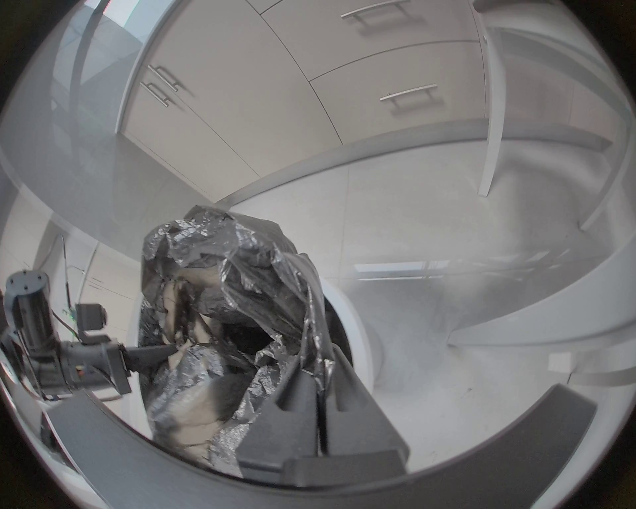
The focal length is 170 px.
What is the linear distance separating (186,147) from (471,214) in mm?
1005

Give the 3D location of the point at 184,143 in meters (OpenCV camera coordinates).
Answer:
(-0.545, -0.455, 0.513)

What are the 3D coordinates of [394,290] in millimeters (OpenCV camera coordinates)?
(171, 78, 360)

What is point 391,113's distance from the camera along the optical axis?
0.372 m

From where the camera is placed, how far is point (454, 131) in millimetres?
391

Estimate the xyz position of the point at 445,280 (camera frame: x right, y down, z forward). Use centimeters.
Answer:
(27.2, 5.3, 31.2)

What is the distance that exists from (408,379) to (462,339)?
0.150 m

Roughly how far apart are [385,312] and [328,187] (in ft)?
1.556

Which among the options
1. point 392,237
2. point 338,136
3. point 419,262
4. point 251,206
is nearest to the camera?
point 419,262

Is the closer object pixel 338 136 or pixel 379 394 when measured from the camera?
pixel 379 394

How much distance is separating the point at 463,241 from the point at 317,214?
0.436 meters

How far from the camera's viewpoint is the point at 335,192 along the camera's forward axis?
1.920 feet

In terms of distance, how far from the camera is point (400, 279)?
0.363 m

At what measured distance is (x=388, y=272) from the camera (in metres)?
0.383

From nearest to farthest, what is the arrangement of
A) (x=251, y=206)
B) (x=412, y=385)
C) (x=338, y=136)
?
1. (x=412, y=385)
2. (x=338, y=136)
3. (x=251, y=206)

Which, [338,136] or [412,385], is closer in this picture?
[412,385]

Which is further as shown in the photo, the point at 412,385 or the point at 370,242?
the point at 370,242

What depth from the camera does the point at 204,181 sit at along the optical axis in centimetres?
71.9

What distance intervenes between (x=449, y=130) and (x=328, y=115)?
40.0cm

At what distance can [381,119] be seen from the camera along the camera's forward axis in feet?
1.296

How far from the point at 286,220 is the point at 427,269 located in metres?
0.501

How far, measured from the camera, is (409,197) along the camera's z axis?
0.434 m

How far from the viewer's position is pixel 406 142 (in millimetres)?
486
